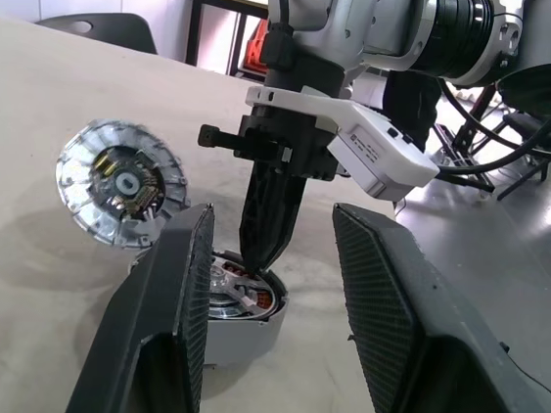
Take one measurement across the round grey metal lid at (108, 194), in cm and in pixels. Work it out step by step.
True size ≈ 6.8 cm
Edge pixels: (79, 224), (162, 141)
Apparent size = √((162 − 79)² + (224 − 141)²) = 117 px
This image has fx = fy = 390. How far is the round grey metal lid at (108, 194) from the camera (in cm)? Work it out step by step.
Depth = focal length × true size / apparent size = 390 × 6.8 / 117 = 22.7 cm
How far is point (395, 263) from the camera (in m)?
0.069
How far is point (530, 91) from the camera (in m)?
0.268
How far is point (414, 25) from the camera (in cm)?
24.8
